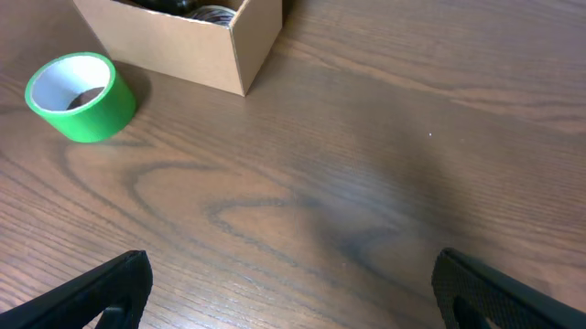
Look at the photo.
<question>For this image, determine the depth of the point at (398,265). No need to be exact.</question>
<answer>roughly 272 mm</answer>
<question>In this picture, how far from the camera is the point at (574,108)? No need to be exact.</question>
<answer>roughly 357 mm</answer>
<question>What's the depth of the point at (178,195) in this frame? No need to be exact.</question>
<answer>roughly 301 mm</answer>
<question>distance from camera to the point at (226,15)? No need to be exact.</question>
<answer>roughly 381 mm</answer>
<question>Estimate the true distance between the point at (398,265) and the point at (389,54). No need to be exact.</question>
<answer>roughly 271 mm</answer>
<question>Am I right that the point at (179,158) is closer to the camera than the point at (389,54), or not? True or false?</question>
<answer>true</answer>
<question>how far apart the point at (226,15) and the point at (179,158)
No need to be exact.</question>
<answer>roughly 199 mm</answer>
